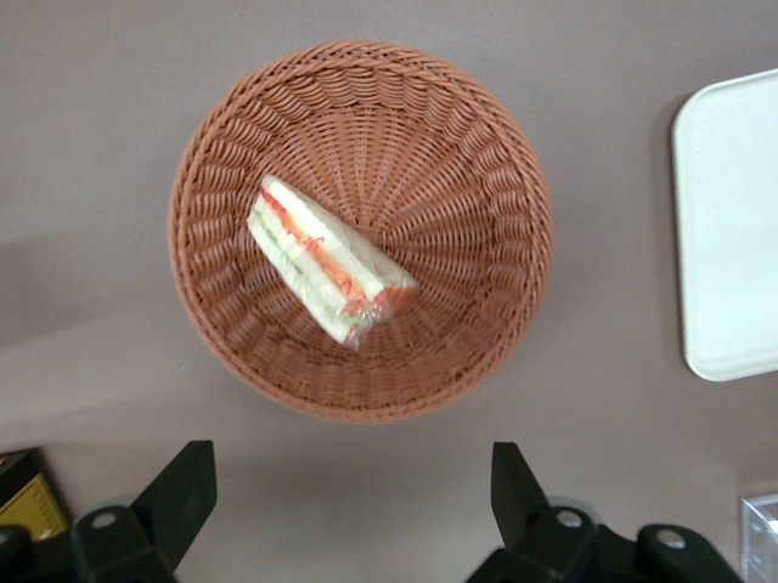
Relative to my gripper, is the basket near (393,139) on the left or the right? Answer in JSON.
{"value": "right"}
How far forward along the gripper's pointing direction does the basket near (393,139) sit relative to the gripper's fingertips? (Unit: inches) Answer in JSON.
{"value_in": 9.3}
